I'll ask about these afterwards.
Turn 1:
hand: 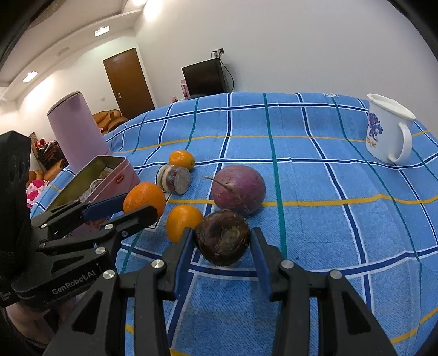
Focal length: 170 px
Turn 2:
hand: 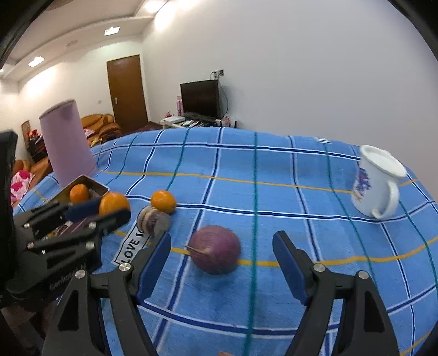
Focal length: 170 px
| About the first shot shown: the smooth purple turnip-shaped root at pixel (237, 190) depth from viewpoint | 141 mm |
